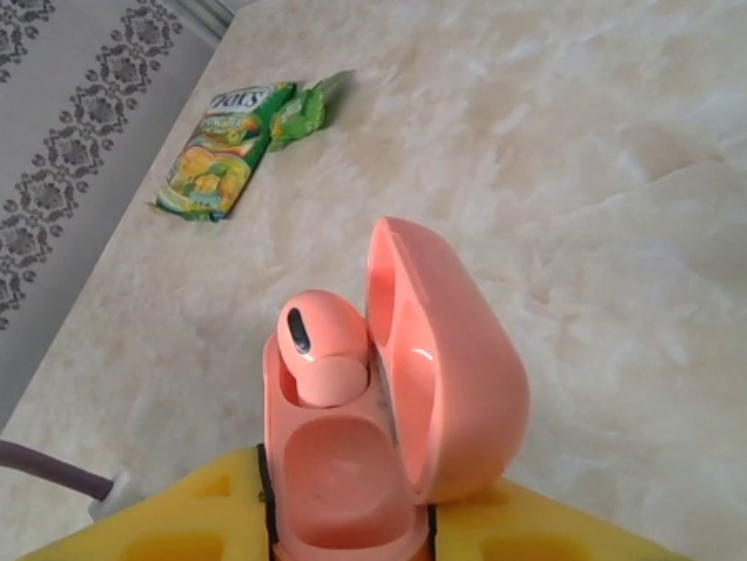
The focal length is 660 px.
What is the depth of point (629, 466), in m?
0.248
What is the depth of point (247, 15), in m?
0.798
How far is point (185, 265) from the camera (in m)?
0.582
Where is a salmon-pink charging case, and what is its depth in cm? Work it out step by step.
Position in the image: (355, 485)
Endpoints: (276, 523), (484, 300)
Size in pixels = sqrt((484 - 276)**2 + (523 - 300)**2) = 305 px
Actual size ~ 3.8 cm
Distance from the camera = focal length * actual size / size in pixels = 660 * 3.8 / 305 = 8.2 cm
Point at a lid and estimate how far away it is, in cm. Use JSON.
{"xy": [455, 368], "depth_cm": 7.3}
